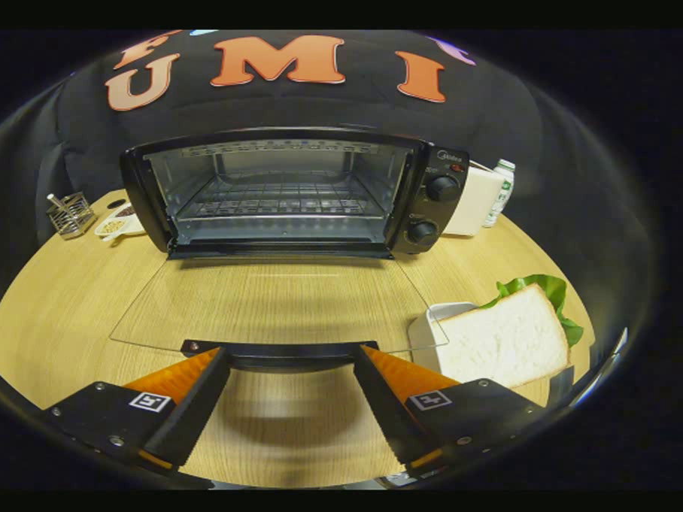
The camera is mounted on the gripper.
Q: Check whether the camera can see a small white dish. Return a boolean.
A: true
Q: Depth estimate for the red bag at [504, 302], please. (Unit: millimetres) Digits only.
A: not in view
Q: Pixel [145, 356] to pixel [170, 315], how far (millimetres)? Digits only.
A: 67
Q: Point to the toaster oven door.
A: [275, 301]
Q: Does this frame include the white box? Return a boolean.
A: true
